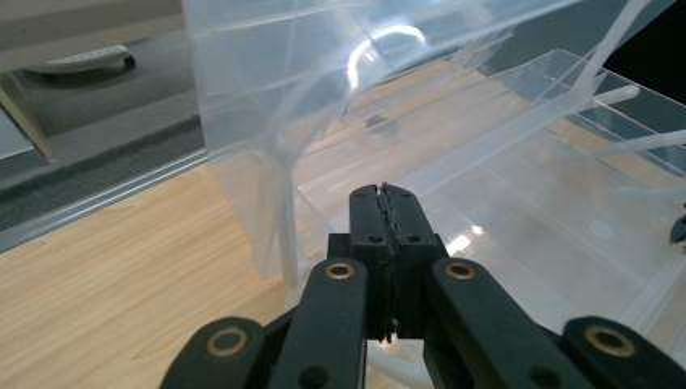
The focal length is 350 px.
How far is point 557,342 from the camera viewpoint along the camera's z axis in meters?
0.060

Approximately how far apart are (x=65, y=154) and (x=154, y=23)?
0.545 meters

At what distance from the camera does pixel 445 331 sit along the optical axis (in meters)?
0.071

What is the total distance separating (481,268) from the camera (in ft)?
0.242

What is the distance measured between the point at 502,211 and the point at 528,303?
9.7 cm

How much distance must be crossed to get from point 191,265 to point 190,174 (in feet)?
0.420

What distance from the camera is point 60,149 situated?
120.4cm

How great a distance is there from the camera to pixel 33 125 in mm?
1124

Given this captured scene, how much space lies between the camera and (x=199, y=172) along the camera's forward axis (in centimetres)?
42.7

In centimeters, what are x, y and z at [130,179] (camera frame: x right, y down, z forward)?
(-71.3, -5.0, 117.5)

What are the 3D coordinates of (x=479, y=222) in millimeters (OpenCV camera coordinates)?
(137, 29, 347)

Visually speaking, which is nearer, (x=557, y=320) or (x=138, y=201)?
(x=557, y=320)

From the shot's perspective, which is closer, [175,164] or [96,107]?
[175,164]

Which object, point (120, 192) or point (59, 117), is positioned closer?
point (120, 192)

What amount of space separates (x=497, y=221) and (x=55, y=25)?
128.8 cm

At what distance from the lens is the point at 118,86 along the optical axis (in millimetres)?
1487

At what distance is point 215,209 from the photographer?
39.1cm
